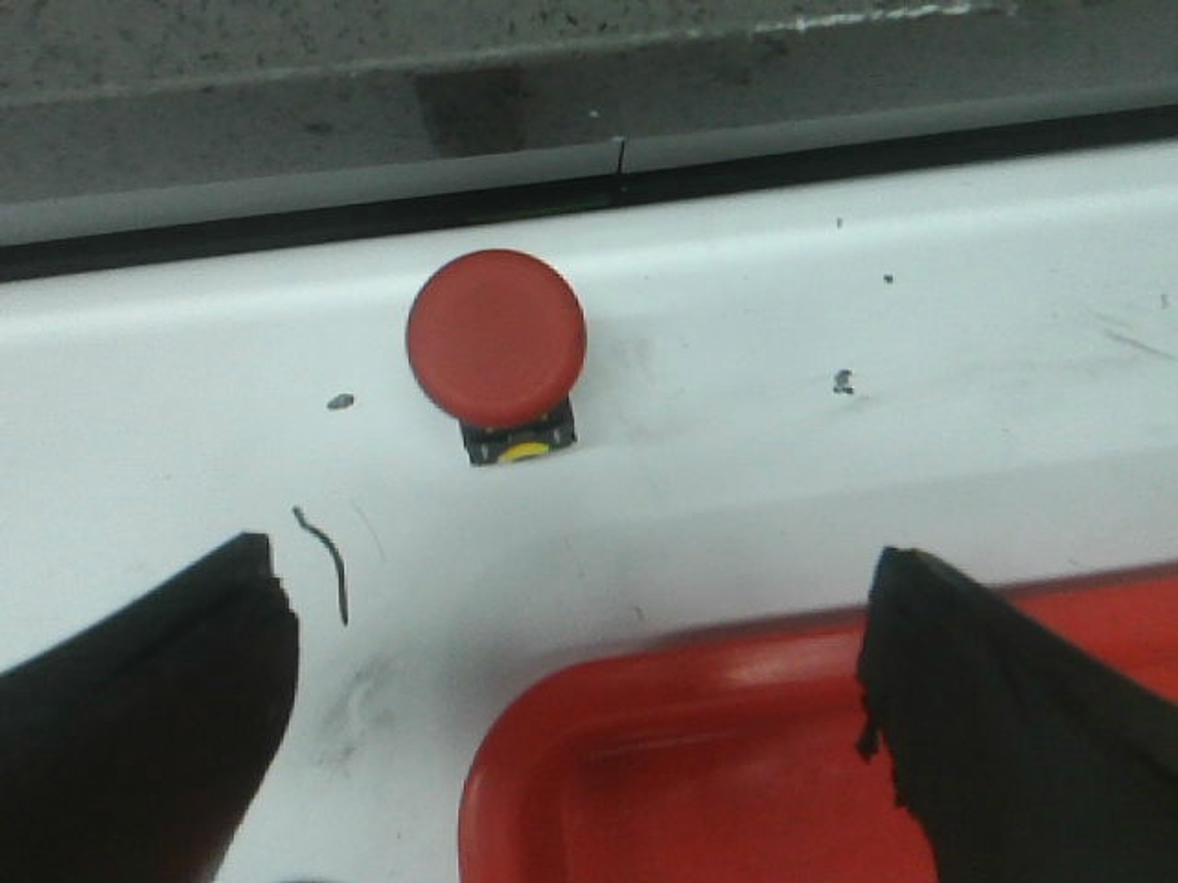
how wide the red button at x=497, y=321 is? 3.8 cm
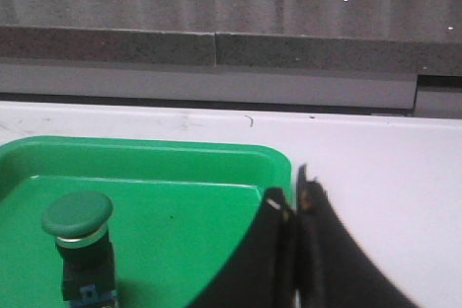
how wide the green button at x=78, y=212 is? 3.7 cm
